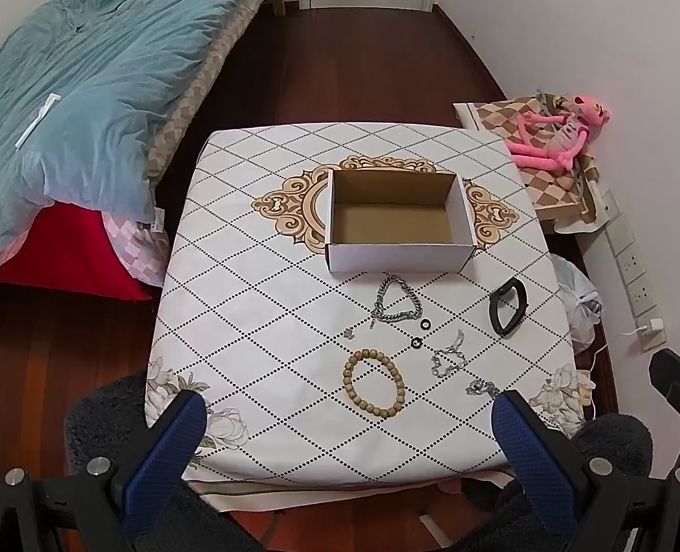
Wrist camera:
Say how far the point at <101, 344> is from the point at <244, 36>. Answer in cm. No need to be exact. 189 centimetres
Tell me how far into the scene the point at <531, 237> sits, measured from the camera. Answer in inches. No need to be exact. 19 inches
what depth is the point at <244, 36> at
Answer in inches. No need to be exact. 67 inches
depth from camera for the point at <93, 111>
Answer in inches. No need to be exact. 17 inches
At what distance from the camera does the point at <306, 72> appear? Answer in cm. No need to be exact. 145 centimetres
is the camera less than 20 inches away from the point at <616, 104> no
